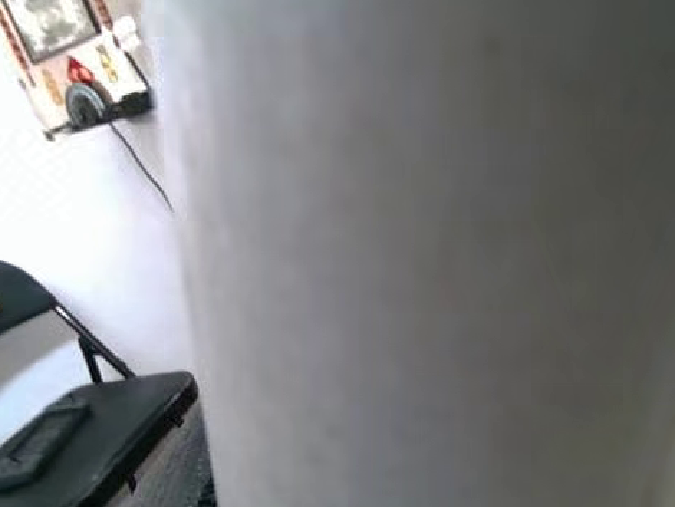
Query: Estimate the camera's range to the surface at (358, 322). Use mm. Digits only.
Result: 48
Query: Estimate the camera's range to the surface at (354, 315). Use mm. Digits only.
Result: 48
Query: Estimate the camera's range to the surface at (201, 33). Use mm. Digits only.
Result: 46
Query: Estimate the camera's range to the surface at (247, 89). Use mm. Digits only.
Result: 46
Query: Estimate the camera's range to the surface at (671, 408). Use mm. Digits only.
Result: 50
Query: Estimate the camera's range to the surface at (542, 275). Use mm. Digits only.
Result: 45
